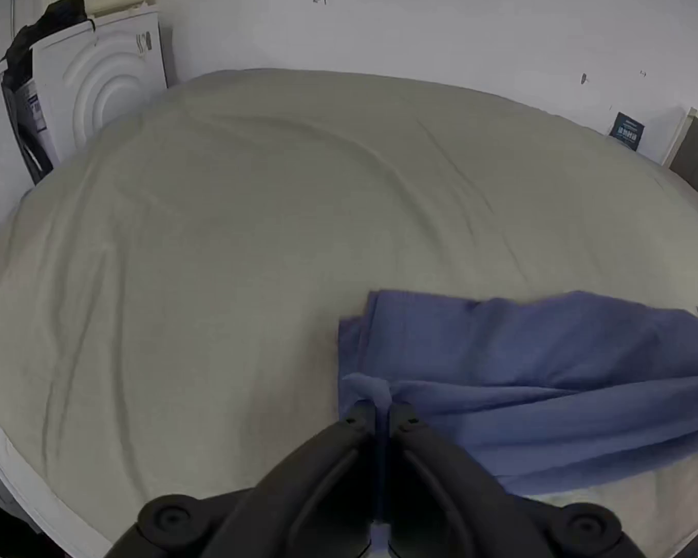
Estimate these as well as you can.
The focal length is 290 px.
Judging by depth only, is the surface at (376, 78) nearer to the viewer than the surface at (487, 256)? No.
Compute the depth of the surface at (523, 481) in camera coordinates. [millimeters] Roughly 121 mm.
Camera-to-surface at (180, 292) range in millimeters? It's roughly 212 mm from the lens.
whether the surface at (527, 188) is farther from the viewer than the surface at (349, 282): Yes.
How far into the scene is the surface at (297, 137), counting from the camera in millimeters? Roughly 378 mm.
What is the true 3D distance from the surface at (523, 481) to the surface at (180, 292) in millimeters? Best guess: 274 mm.
